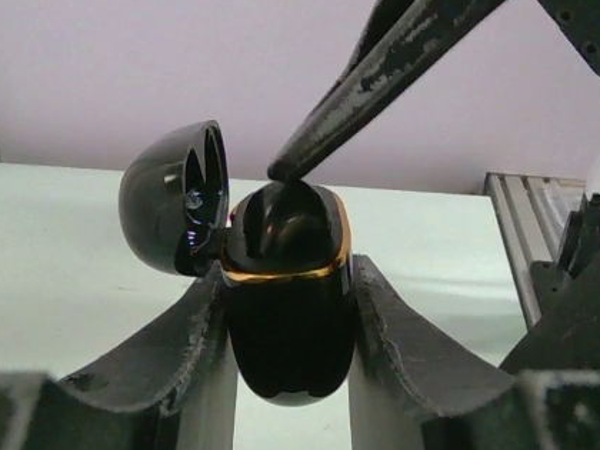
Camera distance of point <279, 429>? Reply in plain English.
The distance from the camera to point <279, 429> is 475 mm.
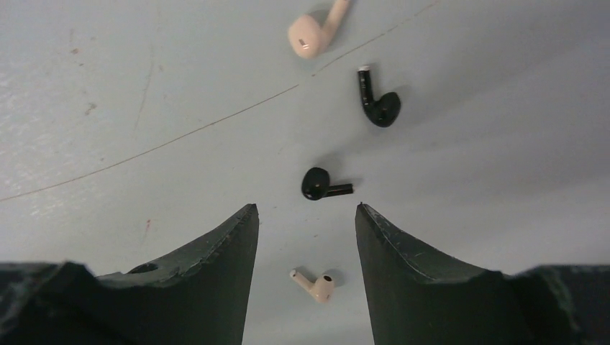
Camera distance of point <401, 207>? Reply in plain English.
The distance from the camera to point <401, 207> is 192 mm.
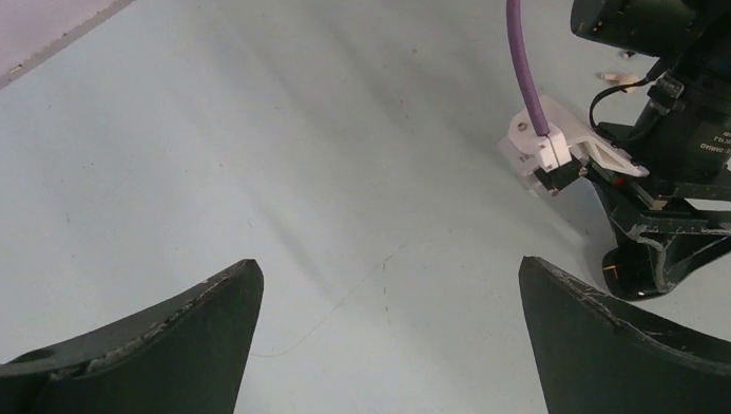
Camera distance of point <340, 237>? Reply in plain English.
The distance from the camera to point <340, 237> is 401 mm.
